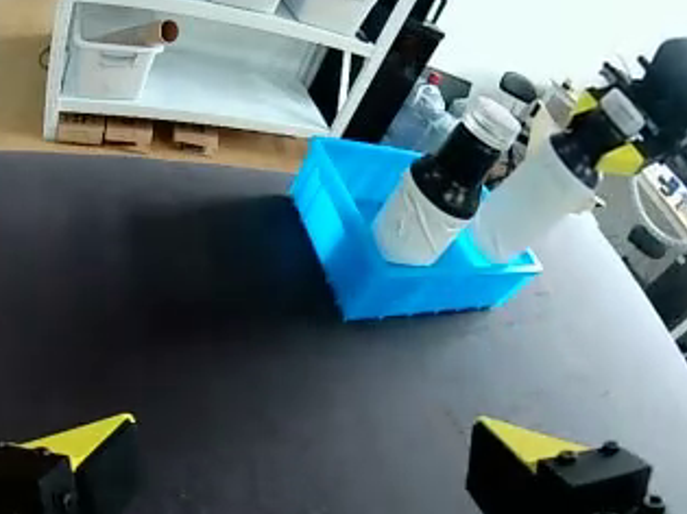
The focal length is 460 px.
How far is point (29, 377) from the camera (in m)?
0.243
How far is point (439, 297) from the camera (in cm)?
41.0
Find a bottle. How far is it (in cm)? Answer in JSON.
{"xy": [435, 201], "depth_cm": 32.5}
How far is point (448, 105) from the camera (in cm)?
224.2
